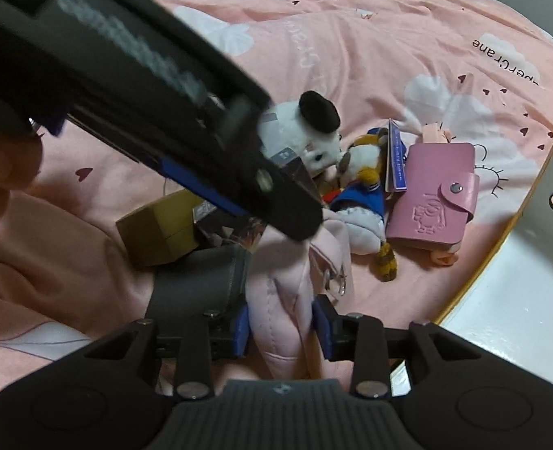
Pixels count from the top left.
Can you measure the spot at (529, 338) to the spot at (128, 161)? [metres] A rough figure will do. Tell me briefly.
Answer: Roughly 0.39 metres.
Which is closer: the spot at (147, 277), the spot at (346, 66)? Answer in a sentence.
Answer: The nearer one is the spot at (147, 277).
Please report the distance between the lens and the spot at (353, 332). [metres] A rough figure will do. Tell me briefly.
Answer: Maybe 0.10 metres.
